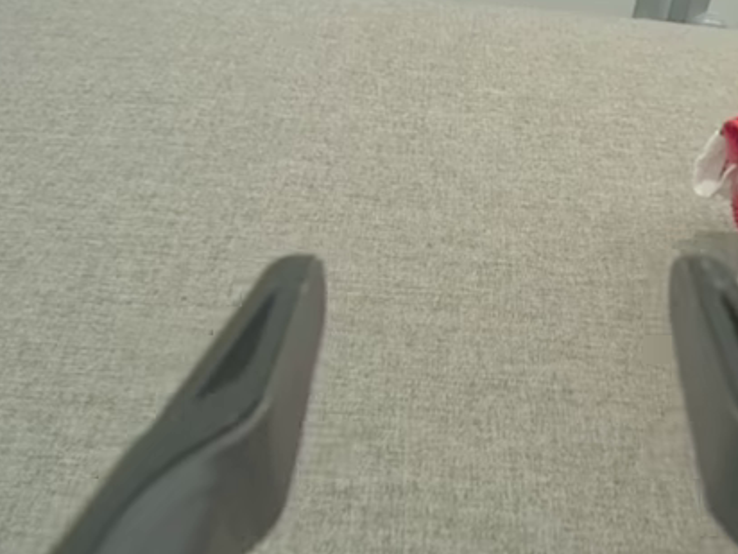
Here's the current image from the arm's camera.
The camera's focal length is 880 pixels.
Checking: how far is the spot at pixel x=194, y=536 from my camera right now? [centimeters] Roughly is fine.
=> 7
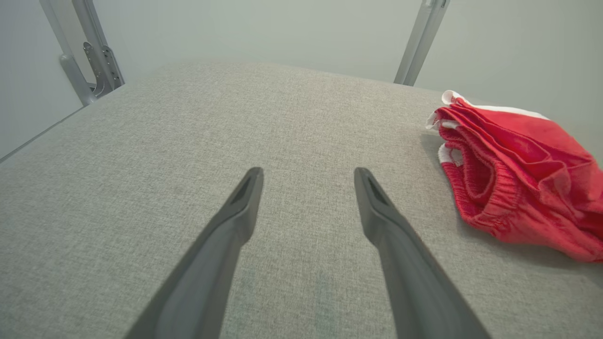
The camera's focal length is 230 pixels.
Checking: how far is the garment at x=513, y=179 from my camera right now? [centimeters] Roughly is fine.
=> 15
